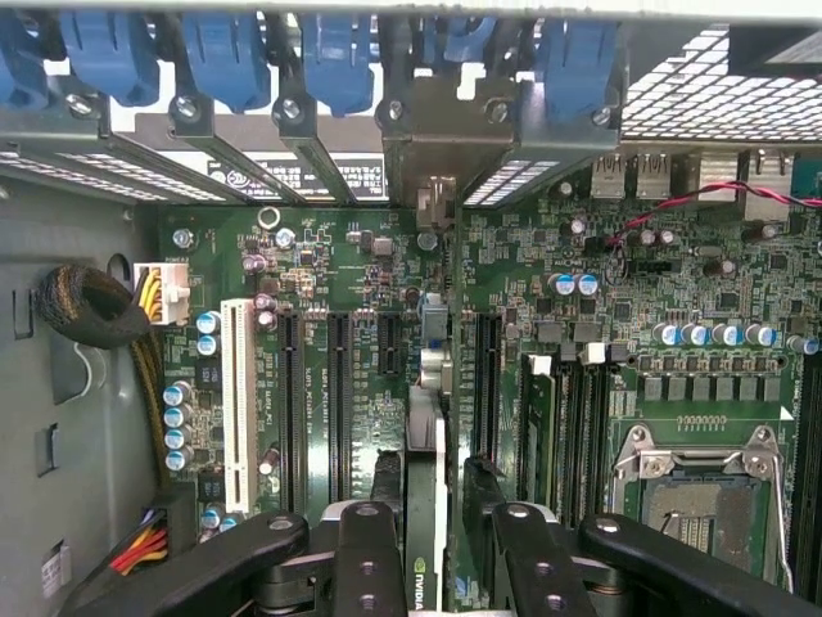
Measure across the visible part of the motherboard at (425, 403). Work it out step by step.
Physical size ~ 27.1 cm
Edge pixels: (167, 414), (802, 388)
Size in the image = sqrt((802 - 167)**2 + (414 - 388)**2) = 636 px
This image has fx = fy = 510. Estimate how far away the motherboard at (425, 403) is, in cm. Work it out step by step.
Depth = focal length * physical size / size in the image = 510 * 27.1 / 636 = 21.7 cm
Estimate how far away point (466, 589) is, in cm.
22.0
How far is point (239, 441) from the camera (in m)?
0.203
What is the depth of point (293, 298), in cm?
21.0
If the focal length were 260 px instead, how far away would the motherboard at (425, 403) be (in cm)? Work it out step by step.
Depth = focal length * physical size / size in the image = 260 * 27.1 / 636 = 11.1 cm
